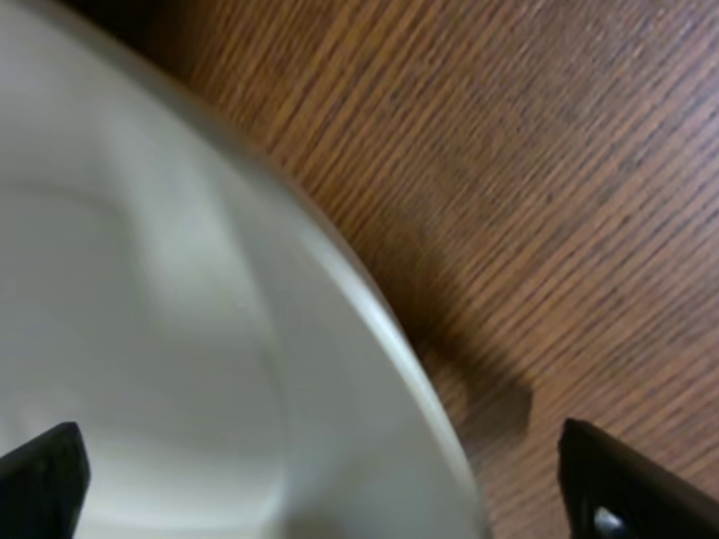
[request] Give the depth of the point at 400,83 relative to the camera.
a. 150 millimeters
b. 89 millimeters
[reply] b
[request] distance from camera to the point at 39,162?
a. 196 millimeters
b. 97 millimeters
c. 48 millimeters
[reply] b
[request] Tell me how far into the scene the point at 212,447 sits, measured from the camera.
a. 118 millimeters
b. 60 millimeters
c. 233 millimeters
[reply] a
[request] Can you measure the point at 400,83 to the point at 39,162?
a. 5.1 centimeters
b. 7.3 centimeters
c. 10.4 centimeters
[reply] b
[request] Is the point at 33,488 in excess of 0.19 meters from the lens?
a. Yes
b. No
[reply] b
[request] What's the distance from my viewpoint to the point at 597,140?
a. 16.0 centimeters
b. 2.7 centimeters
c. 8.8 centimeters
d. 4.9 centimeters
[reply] c
